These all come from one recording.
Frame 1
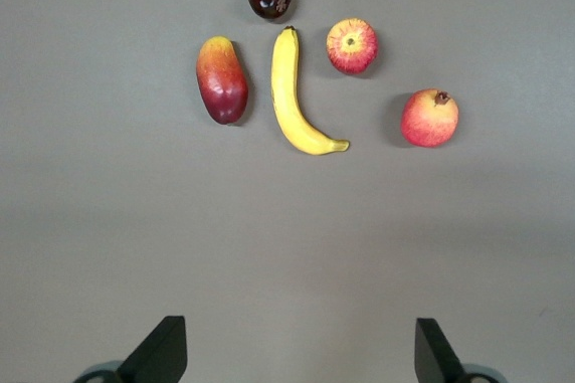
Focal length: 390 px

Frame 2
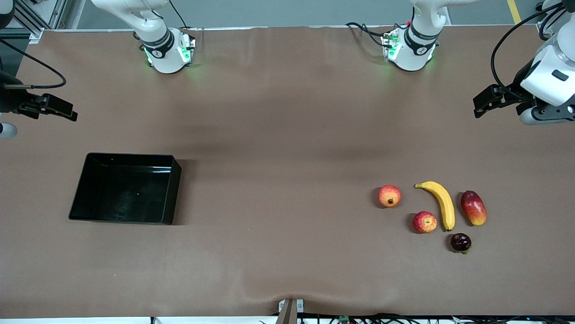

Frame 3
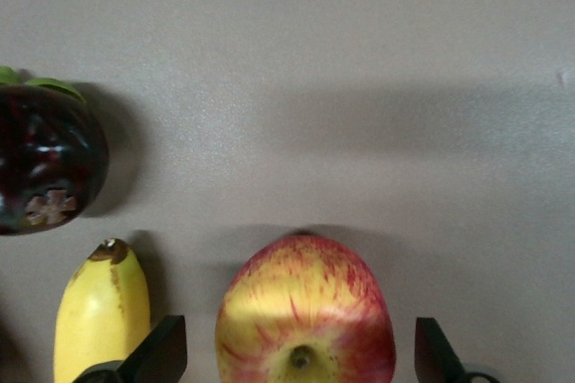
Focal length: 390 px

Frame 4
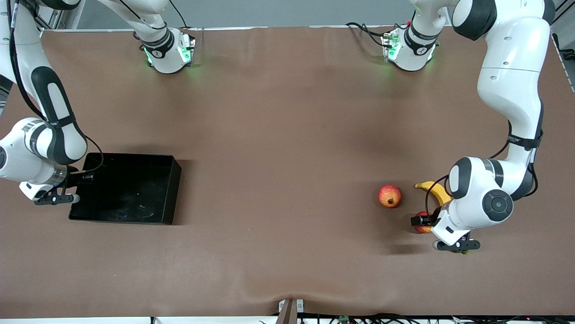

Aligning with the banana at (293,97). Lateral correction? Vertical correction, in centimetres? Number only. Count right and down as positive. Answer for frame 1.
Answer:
[-3.5, -16.2]
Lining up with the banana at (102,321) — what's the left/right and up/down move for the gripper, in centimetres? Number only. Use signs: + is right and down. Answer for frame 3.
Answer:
[-8.4, -0.7]
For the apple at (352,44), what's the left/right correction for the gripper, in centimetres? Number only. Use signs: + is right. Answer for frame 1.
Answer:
4.5
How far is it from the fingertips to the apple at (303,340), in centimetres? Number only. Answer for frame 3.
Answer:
3.3
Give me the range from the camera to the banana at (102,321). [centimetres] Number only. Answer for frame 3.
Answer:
16.4
